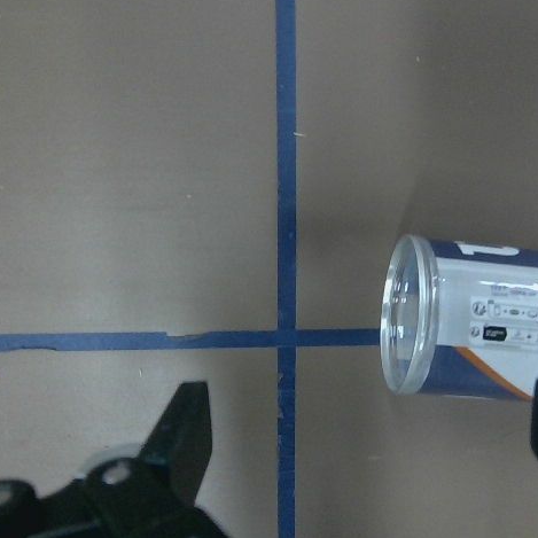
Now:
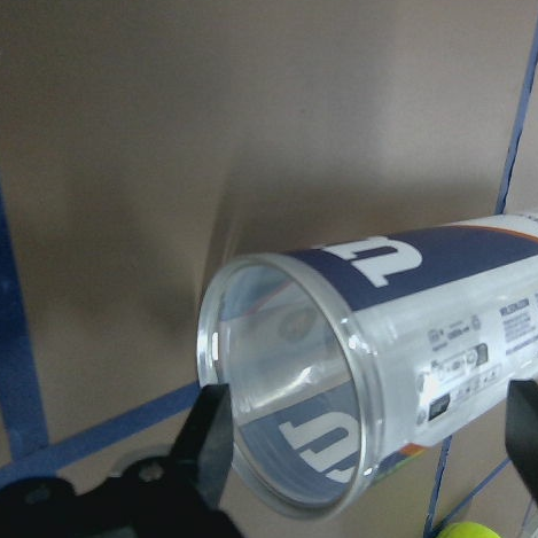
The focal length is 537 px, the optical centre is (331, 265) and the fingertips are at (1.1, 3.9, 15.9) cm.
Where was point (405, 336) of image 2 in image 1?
[470, 279]
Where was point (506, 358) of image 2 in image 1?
out of view
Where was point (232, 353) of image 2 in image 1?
[405, 303]
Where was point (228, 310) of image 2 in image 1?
[406, 276]
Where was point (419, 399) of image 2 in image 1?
[473, 318]
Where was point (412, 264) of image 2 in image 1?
[505, 253]
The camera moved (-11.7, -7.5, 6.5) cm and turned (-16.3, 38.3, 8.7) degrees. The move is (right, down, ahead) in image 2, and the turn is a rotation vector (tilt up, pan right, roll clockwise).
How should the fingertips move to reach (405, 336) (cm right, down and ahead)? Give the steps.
Same point in image 1: (470, 279)
Lens distortion: small
Without the rotation = (470, 279) rotated by (16.3, -38.3, -8.7) degrees = (78, 120)
Disparity in x = 78 - 405 = -327 px
Pixels from centre = 78 - 331 = -253 px
Depth = (focal length * move right - pixels from centre * move ahead) / disparity = (537 * (-11.7) - (-253) * 6.5) / (-327) = (-6282.9 - (-1644.5)) / (-327) = -4638.4 / (-327) = 14.2 cm
Right of the camera = (x - centre x) * depth / focal length = (405 - 331) * 14.2 / 537 = 2.0 cm
Down from the camera = (y - centre y) * depth / focal length = (336 - 265) * 14.2 / 537 = 1.9 cm
Offset = (right, down, depth) - fingertips = (2.0, 1.9, 14.2) - (1.1, 3.9, 15.9) = (0.9, -2.0, -1.7) cm
Would closing now pinch that exact spot? no
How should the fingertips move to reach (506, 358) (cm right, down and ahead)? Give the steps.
Same point in image 1: out of view, so can't triangulate
Depth by eye: about 17.4 cm
Right of the camera = (x - centre x) * depth / focal length = (506 - 331) * 17.4 / 537 = 5.7 cm
Down from the camera = (y - centre y) * depth / focal length = (358 - 265) * 17.4 / 537 = 3.0 cm
Offset = (right, down, depth) - fingertips = (5.7, 3.0, 17.4) - (1.1, 3.9, 15.9) = (4.6, -0.9, 1.5) cm
Would closing now pinch that exact spot? no
